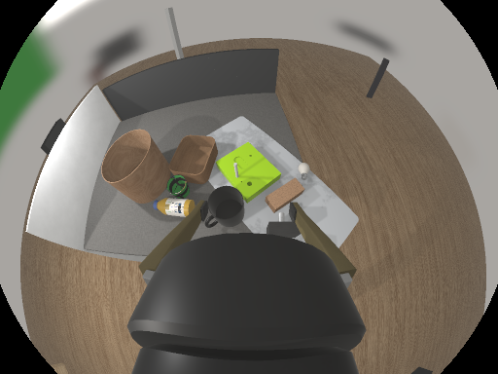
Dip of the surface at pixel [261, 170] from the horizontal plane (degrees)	0°
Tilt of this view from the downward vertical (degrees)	26°
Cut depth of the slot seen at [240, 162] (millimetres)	3 mm
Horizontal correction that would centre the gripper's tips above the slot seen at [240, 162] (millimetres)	246 mm
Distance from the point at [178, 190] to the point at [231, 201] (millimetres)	180 mm
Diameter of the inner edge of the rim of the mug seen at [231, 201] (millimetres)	85 mm
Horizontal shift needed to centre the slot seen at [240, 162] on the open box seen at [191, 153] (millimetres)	159 mm
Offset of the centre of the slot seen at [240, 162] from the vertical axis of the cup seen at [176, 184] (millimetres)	209 mm
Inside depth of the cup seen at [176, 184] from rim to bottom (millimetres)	46 mm
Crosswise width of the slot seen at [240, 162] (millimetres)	27 mm
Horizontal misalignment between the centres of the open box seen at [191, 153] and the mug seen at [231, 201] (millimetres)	217 mm
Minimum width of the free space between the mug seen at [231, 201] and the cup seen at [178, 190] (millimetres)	99 mm
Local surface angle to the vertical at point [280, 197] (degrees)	89°
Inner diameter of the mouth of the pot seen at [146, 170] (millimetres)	195 mm
